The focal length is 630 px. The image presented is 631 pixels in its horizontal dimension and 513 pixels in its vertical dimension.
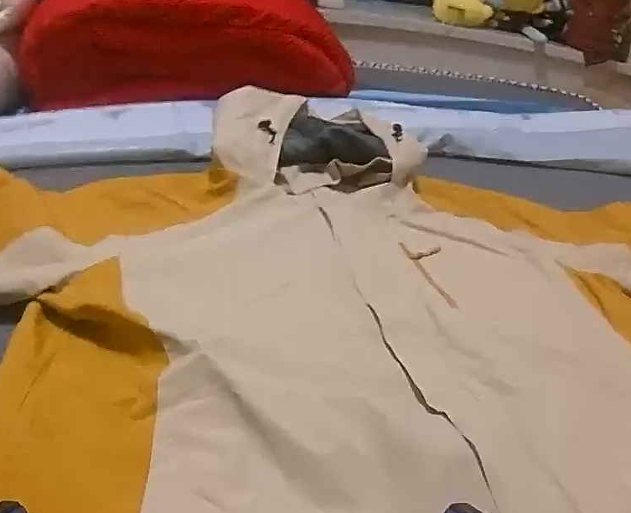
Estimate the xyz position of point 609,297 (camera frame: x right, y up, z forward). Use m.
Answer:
(0.308, -0.032, 0.605)

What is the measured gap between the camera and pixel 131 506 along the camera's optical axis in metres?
0.327

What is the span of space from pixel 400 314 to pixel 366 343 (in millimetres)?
57

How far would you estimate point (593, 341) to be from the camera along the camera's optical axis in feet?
1.763

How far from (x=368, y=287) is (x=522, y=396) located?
18.0 centimetres

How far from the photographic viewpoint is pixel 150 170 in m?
0.843

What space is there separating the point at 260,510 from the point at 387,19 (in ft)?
4.699

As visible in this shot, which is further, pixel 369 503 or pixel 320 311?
pixel 320 311

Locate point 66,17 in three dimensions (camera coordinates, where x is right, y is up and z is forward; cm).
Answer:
(-39.1, 40.8, 92.3)

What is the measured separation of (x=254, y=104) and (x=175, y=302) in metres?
0.429

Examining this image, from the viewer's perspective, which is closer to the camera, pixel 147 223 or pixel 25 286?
pixel 25 286

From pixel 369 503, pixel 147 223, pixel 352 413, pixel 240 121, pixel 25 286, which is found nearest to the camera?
pixel 369 503

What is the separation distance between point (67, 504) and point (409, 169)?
0.578 meters

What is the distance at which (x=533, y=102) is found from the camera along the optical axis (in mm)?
1333

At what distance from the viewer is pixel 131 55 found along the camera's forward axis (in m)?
0.986

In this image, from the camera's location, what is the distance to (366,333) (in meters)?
0.508

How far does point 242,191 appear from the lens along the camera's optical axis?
728mm

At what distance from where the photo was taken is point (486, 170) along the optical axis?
94.8cm

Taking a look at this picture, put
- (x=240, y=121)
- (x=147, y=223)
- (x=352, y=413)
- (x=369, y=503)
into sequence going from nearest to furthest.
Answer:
(x=369, y=503) < (x=352, y=413) < (x=147, y=223) < (x=240, y=121)

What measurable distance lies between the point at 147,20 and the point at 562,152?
737 mm

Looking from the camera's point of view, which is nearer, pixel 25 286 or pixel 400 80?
pixel 25 286

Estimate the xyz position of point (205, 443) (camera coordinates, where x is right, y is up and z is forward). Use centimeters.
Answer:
(-6.9, -11.7, 38.0)

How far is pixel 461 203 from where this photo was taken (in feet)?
2.621
